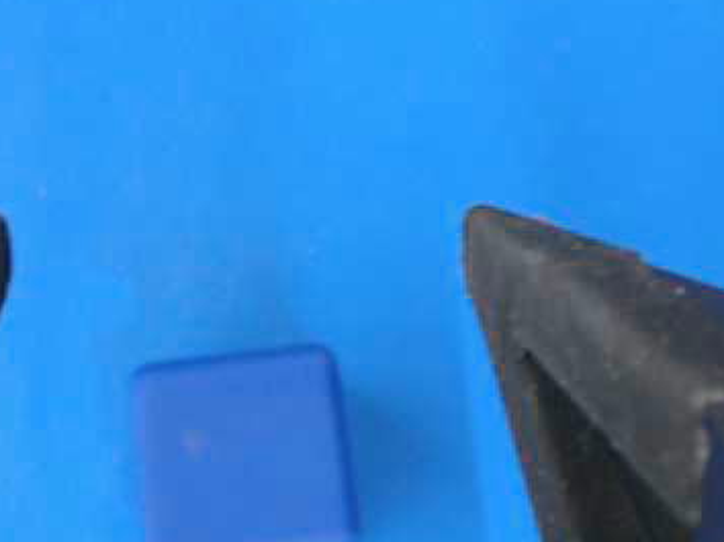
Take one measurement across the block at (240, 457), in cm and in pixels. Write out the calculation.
Real size ~ 3.9 cm
Opposite edges: (142, 468), (346, 446)
Size in the image = sqrt((346 - 142)**2 + (468 - 446)**2) = 205 px
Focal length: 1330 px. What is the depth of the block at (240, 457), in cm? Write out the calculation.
Depth = focal length * real size / size in the image = 1330 * 3.9 / 205 = 25.3 cm
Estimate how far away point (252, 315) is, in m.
0.30
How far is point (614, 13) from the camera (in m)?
0.32
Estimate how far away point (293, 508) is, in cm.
25.1
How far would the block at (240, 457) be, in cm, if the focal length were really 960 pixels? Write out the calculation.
Depth = focal length * real size / size in the image = 960 * 3.9 / 205 = 18.3 cm
